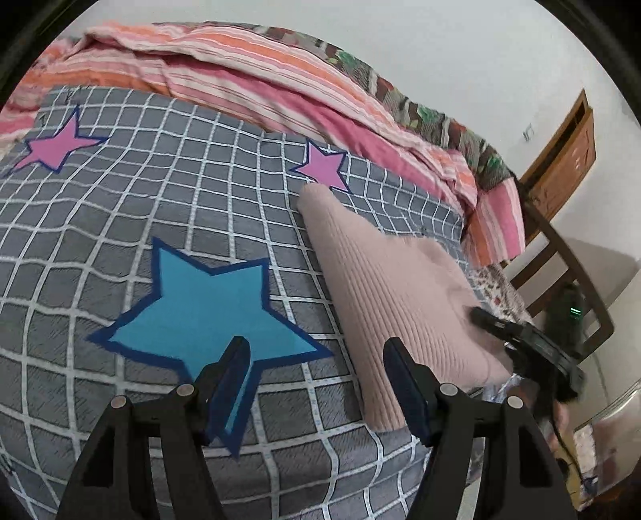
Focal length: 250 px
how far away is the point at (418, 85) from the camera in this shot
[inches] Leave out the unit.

20.0

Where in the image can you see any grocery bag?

Grocery bag not found

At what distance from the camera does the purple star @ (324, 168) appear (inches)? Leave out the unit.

16.1

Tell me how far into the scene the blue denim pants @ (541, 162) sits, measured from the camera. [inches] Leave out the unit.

Not found

